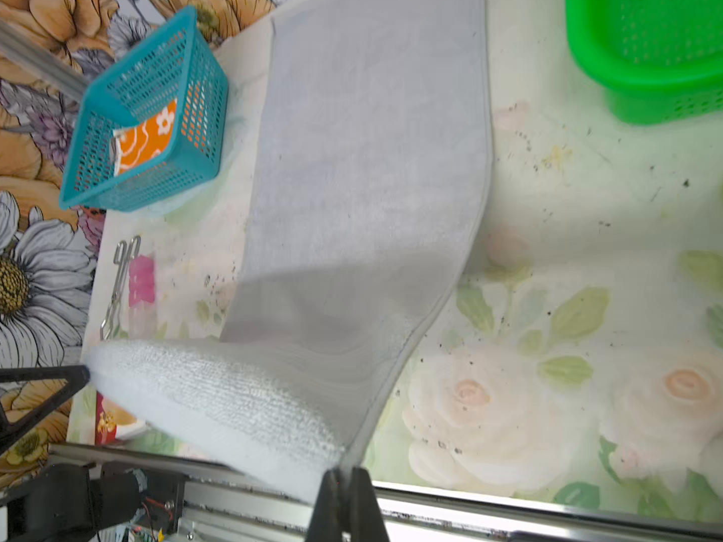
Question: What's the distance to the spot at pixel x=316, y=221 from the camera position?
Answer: around 0.453 m

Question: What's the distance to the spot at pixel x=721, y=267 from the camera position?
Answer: around 0.261 m

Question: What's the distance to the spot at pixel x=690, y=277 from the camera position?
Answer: around 0.268 m

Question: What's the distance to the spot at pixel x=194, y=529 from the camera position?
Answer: around 0.412 m

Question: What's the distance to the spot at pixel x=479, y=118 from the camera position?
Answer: around 0.384 m

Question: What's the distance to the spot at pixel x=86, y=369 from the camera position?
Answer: around 0.292 m

